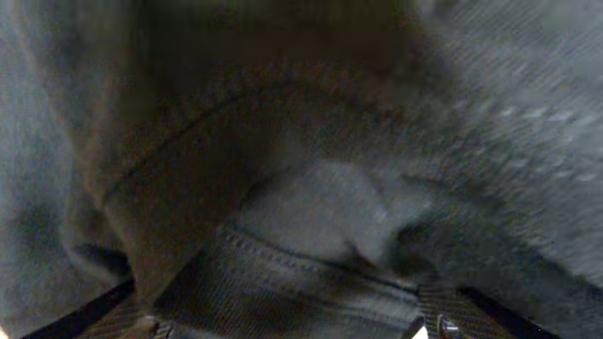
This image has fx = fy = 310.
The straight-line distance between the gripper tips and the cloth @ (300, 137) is 0.044 meters.
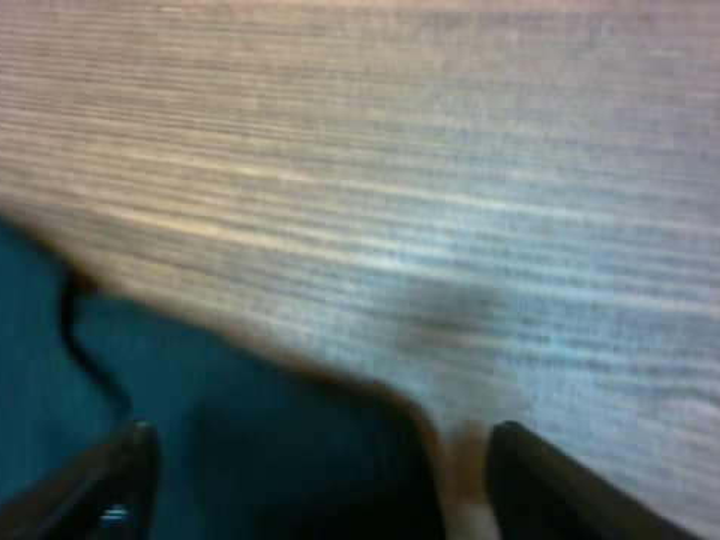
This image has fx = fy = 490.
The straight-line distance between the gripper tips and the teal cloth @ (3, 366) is 0.118 meters.
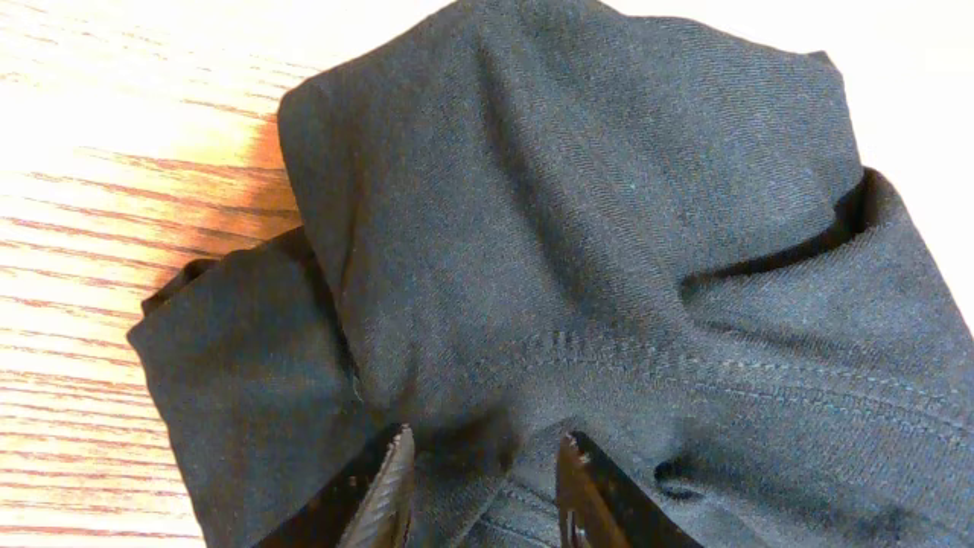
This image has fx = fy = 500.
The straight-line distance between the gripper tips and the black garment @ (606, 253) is 0.045 meters.
